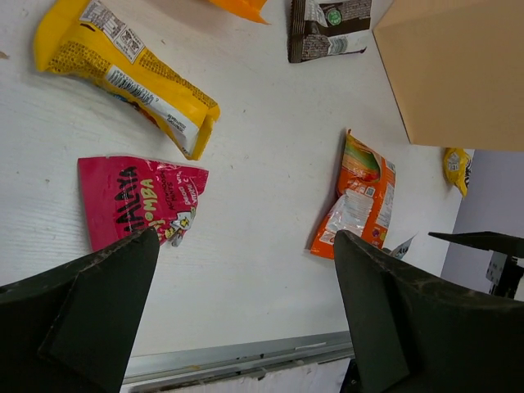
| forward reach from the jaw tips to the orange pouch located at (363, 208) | 18 centimeters |
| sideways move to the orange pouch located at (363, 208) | right: 15 centimeters |
